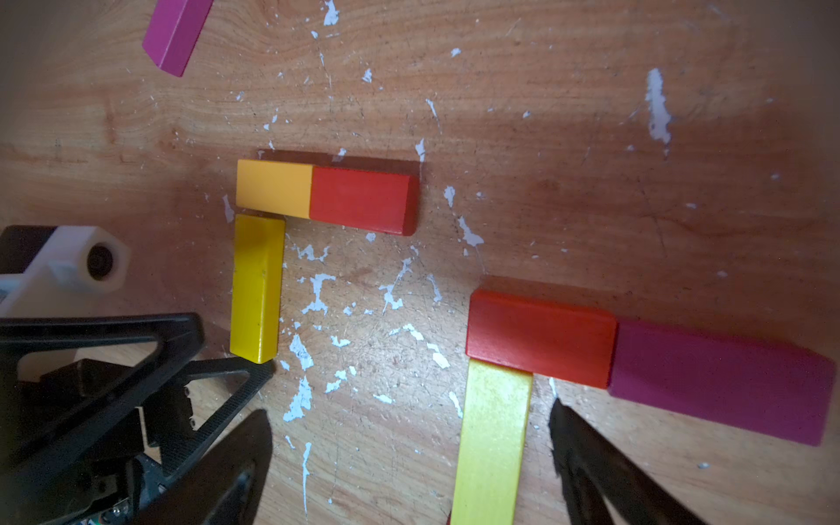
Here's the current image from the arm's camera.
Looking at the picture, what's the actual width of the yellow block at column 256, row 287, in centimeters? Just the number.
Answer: 3.3
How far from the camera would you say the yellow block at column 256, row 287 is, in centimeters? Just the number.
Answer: 19.4
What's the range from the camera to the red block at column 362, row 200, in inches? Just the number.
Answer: 6.2
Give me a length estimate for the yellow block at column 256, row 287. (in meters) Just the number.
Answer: 0.091
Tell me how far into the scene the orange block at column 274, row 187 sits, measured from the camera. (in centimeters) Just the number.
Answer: 18.0
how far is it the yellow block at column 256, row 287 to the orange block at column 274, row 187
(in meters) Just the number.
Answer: 0.062
